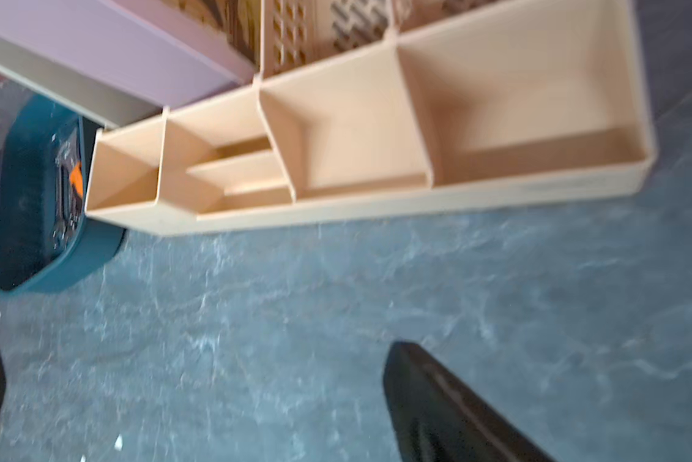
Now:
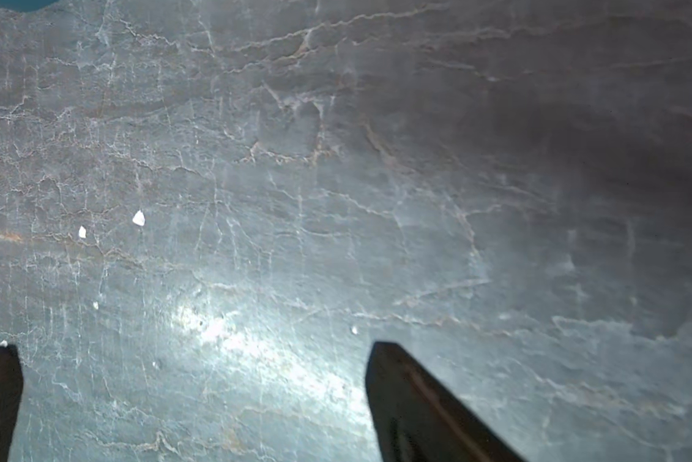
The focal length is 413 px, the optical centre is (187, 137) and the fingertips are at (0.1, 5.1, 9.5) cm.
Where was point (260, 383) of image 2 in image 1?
out of view
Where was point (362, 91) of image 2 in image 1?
[231, 333]
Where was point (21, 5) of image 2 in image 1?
[53, 289]
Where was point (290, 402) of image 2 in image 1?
out of view
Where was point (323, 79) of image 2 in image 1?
[212, 326]
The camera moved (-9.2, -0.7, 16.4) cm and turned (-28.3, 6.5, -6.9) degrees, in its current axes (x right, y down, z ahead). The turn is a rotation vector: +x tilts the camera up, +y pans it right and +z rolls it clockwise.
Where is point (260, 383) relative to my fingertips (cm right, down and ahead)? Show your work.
Match in image 1: out of view, so can't triangulate
Estimated depth ≈ 20.4 cm
Right of the camera ≈ 3.6 cm
Down from the camera ≈ 11.3 cm
From the fingertips = (right, down, depth) - fingertips = (3.6, 11.3, 20.4) - (0.1, 5.1, 9.5) = (3.5, 6.2, 10.9) cm
Between the fingers? no
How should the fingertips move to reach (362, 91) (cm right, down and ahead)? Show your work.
Match in image 1: (231, 333)
Lens distortion: small
With the camera's turn undone = (231, 333) rotated by (28.3, -6.5, 6.9) degrees = (171, 117)
Parallax in x = 171 - 362 = -191 px
Pixels from centre = 171 - 187 = -16 px
Depth = (focal length * move right - pixels from centre * move ahead) / parallax = (413 * (-9.2) - (-16) * 16.4) / (-191) = (-3799.6 - (-262.4)) / (-191) = -3537.2 / (-191) = 18.5 cm
Right of the camera ≈ 7.9 cm
Down from the camera ≈ -1.9 cm
From the fingertips = (right, down, depth) - fingertips = (7.9, -1.9, 18.5) - (0.1, 5.1, 9.5) = (7.8, -7.0, 9.0) cm
Between the fingers? no
